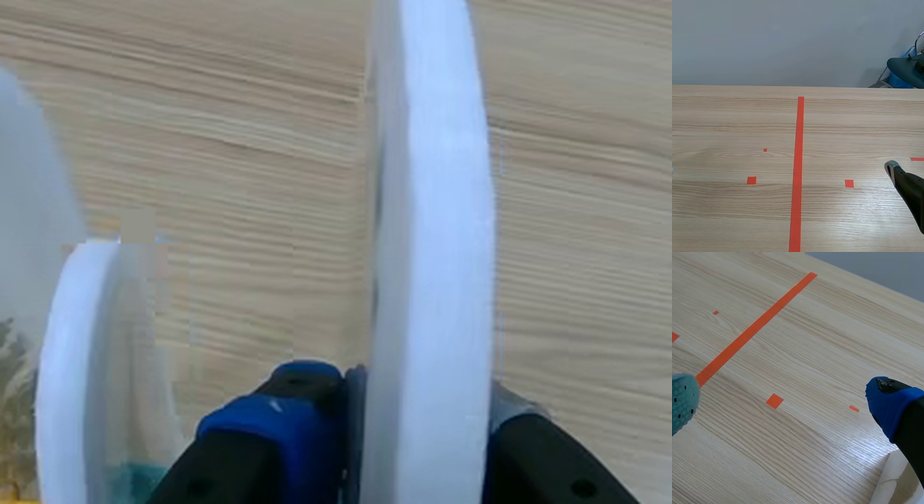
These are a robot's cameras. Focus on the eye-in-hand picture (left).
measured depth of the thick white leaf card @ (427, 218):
9 cm
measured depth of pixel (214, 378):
22 cm
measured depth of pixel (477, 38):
33 cm
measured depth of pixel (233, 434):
12 cm
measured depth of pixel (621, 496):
11 cm
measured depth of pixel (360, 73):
31 cm
